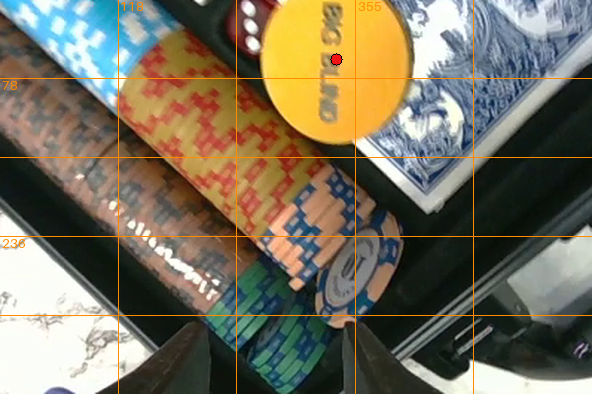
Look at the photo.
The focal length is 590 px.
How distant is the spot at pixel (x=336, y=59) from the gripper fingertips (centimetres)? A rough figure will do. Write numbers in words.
eight centimetres
